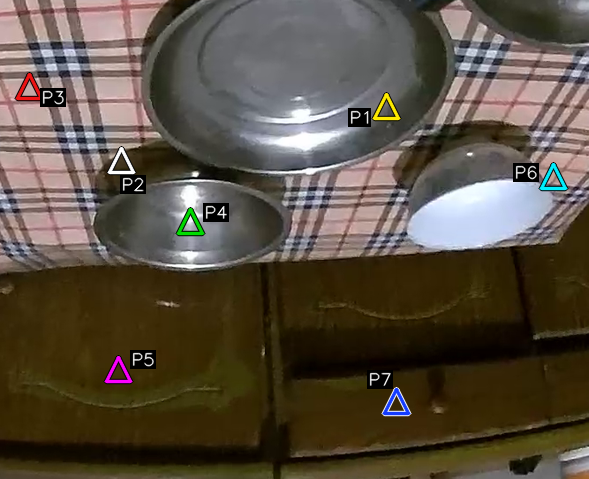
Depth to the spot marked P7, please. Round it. 0.84 m
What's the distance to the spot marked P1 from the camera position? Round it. 0.49 m
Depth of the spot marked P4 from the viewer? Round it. 0.61 m
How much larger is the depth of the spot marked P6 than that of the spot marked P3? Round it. 0.19 m
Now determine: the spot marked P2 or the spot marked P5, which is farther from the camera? the spot marked P5
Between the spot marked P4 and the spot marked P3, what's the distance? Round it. 0.22 m
